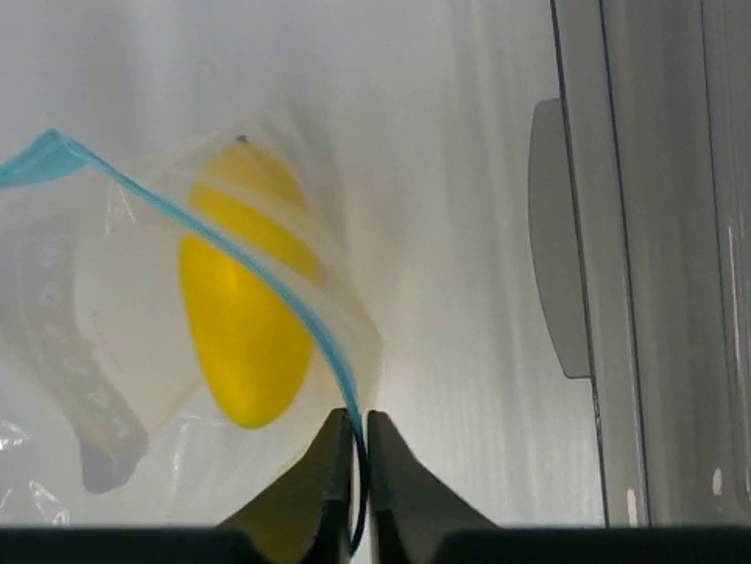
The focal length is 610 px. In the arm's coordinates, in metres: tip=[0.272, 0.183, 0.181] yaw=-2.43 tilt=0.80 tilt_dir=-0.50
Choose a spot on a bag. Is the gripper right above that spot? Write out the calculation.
Bag: at (98, 340)
Going straight down, the gripper lands at: (478, 343)
Error right in the image ≈ -0.225 m
Error up in the image ≈ -0.003 m
Image right, in the arm's axes = (cos(yaw), sin(yaw)) = (cos(-2.43), sin(-2.43)) = (-0.757, -0.653)
Image up, in the arm's axes = (-sin(yaw), cos(yaw)) = (0.653, -0.757)
Move = error right × image right + error up × image up = -0.225 × (-0.757, -0.653) + (-0.003) × (0.653, -0.757) = (0.168, 0.149) m
Target = tip + move = (0.272, 0.183) + (0.168, 0.149) = (0.440, 0.332) m
Length of the move = √(0.168² + 0.149²) = 0.225 m
Lined up (within 0.02 m)? 0.225 ≥ 0.02, so no
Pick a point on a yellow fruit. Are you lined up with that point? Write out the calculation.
Yellow fruit: at (251, 340)
Going straight down, the gripper lands at: (478, 343)
Error right in the image ≈ -0.097 m
Error up in the image ≈ 0.005 m
Image right, in the arm's axes = (cos(yaw), sin(yaw)) = (cos(-2.43), sin(-2.43)) = (-0.757, -0.653)
Image up, in the arm's axes = (-sin(yaw), cos(yaw)) = (0.653, -0.757)
Move = error right × image right + error up × image up = -0.097 × (-0.757, -0.653) + 0.005 × (0.653, -0.757) = (0.077, 0.060) m
Target = tip + move = (0.272, 0.183) + (0.077, 0.060) = (0.349, 0.243) m
Length of the move = √(0.077² + 0.060²) = 0.098 m
Lined up (within 0.02 m)? 0.098 ≥ 0.02, so no
